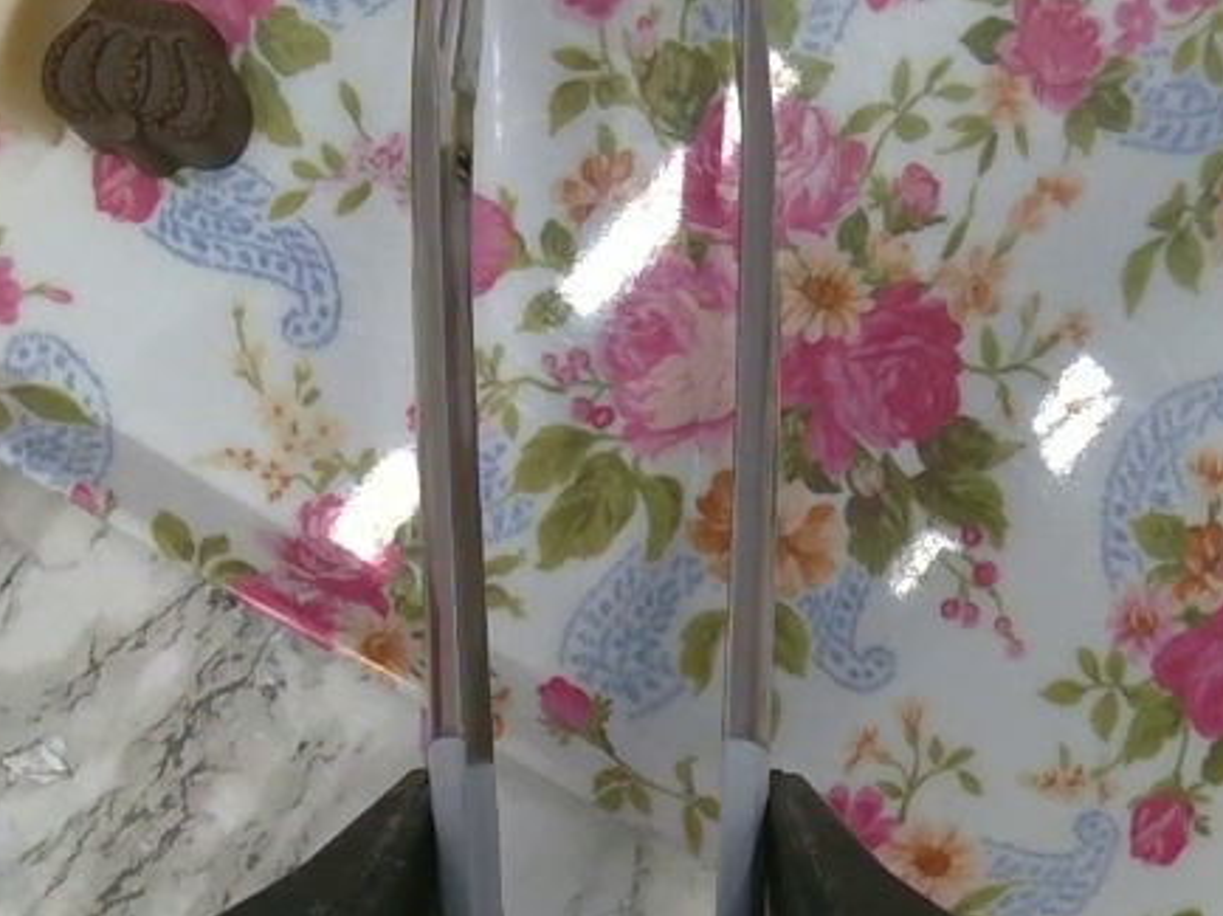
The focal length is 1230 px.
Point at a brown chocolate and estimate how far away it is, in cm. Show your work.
Location: (142, 85)
Edge pixels: (101, 148), (213, 29)
Apparent size = √((213 − 101)² + (148 − 29)²) = 163 px
Actual size ≈ 2.4 cm
Distance = focal length × actual size / apparent size = 1230 × 2.4 / 163 = 18.1 cm
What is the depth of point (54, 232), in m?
0.190
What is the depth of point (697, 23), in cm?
19.1
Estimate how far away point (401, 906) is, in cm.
10.7
